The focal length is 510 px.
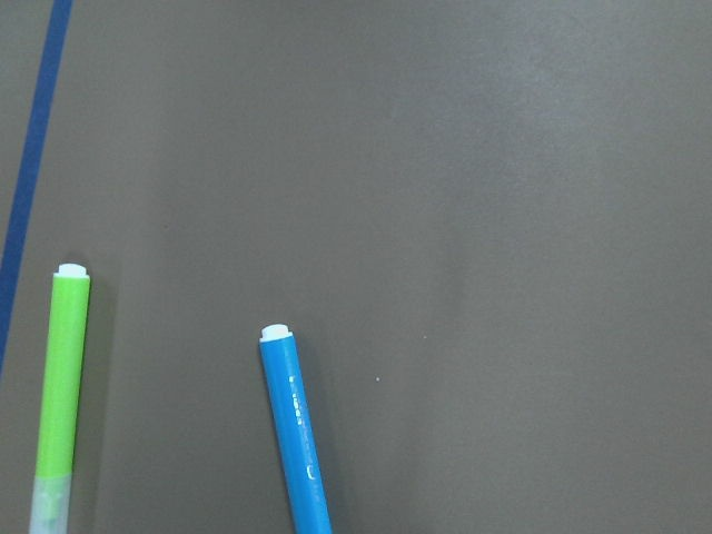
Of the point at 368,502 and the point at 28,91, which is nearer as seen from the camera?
the point at 368,502

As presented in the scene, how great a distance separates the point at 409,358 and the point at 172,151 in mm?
152

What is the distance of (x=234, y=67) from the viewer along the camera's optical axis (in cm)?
25.2

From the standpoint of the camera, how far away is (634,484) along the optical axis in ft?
0.754

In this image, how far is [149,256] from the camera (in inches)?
9.76

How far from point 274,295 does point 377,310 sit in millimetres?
50

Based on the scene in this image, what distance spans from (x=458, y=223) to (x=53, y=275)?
0.622ft

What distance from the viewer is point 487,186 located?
0.791 ft

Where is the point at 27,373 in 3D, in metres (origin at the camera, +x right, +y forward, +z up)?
(-0.159, 0.247, -0.052)

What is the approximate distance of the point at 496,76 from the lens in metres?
0.244

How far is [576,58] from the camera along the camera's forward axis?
24.3 cm

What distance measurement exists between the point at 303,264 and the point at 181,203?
0.218ft

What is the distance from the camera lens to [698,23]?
24.0 centimetres

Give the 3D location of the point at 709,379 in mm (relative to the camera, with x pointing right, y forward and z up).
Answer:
(159, 231, -52)

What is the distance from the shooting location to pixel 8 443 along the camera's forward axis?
0.246 m

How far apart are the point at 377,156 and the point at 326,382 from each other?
10.9cm

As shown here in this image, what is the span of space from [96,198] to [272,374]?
0.404ft

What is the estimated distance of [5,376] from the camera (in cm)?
24.8

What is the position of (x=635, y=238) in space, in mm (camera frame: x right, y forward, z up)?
(129, 236, 12)
